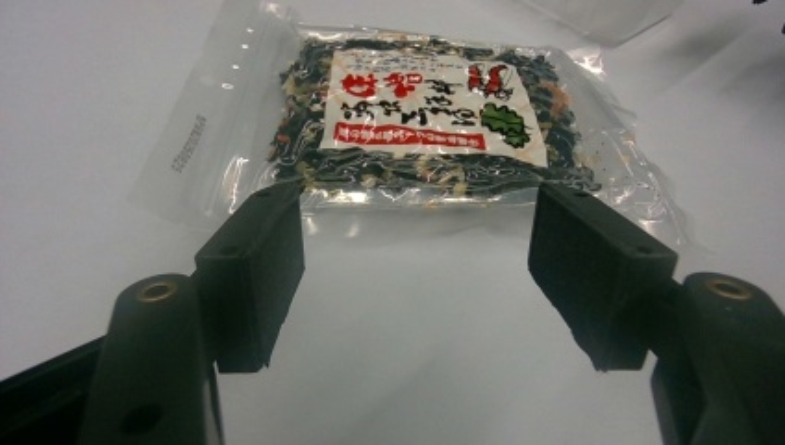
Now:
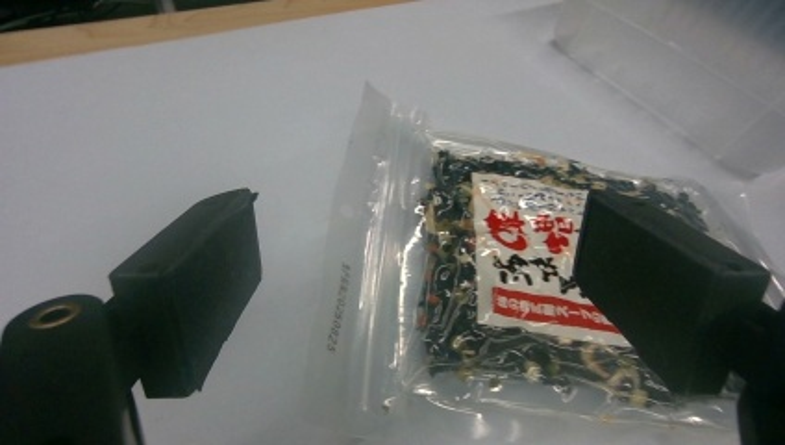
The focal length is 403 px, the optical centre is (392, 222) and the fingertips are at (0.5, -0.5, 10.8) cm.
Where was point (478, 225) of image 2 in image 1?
[332, 84]
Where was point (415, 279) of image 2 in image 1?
[270, 126]
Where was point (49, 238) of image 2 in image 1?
out of view
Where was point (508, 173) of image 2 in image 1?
[368, 48]
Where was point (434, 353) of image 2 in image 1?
[279, 174]
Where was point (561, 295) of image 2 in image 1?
[401, 124]
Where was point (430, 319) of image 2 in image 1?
[279, 152]
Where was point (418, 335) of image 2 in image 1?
[267, 164]
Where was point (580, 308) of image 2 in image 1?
[416, 131]
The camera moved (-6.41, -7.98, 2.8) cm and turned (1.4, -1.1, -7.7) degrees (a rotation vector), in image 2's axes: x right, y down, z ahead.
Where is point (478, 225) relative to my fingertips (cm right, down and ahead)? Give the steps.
Same point in image 1: (332, 84)
Lens distortion: small
With the camera's turn undone = (332, 84) rotated by (-1.4, 1.1, 7.7) degrees = (358, 89)
Parallax in y = 89 - 225 = -136 px
Pixels from centre = 89 - 222 = -133 px
Depth = (focal length * move down - pixels from centre * move ahead) / parallax = (403 * (-7.98) - (-133) * 2.8) / (-136) = (-3215.94 - (-372.4)) / (-136) = -2843.54 / (-136) = 20.9 cm
Right of the camera = (x - centre x) * depth / focal length = (478 - 392) * 20.9 / 403 = 4.5 cm
Down from the camera = (y - centre y) * depth / focal length = (225 - 222) * 20.9 / 403 = 0.2 cm
Offset = (right, down, depth) - fingertips = (4.5, 0.2, 20.9) - (0.5, -0.5, 10.8) = (4.0, 0.7, 10.1) cm
Is that point where the fingertips would close? no
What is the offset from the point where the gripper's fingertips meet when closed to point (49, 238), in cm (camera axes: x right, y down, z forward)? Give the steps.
Same point in image 1: out of view, so can't triangulate
Estimated depth ≈ 18.5 cm
Right of the camera ≈ -16.0 cm
Down from the camera ≈ 0.7 cm
Offset = (right, down, depth) - fingertips = (-16.0, 0.7, 18.5) - (0.5, -0.5, 10.8) = (-16.5, 1.2, 7.7) cm
Is that point where the fingertips would close? no
